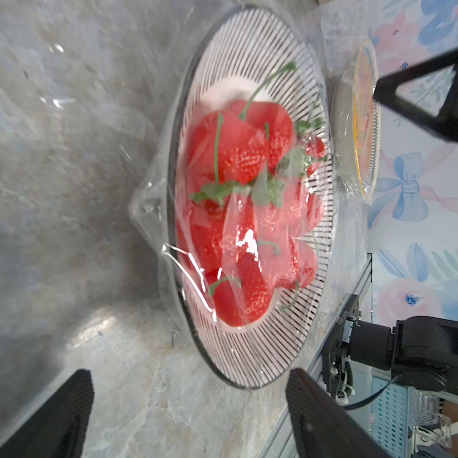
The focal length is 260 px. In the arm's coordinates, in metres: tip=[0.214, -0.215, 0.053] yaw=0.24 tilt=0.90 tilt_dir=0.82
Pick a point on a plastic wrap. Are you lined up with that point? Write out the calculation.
Plastic wrap: at (233, 201)
Spot straight below the gripper: (129, 343)
Error right in the picture ≈ 0.036 m
Error up in the picture ≈ 0.064 m
Picture right, in the arm's axes = (cos(yaw), sin(yaw)) = (cos(0.24), sin(0.24)) = (0.971, 0.238)
Picture up, in the arm's axes = (-sin(yaw), cos(yaw)) = (-0.238, 0.971)
Move = error right × picture right + error up × picture up = 0.036 × (0.971, 0.238) + 0.064 × (-0.238, 0.971) = (0.020, 0.071) m
New position = tip + move = (0.214, -0.215) + (0.020, 0.071) = (0.234, -0.144) m
Length of the move = √(0.020² + 0.071²) = 0.074 m
Lined up (within 0.02 m)? 0.074 ≥ 0.02, so no
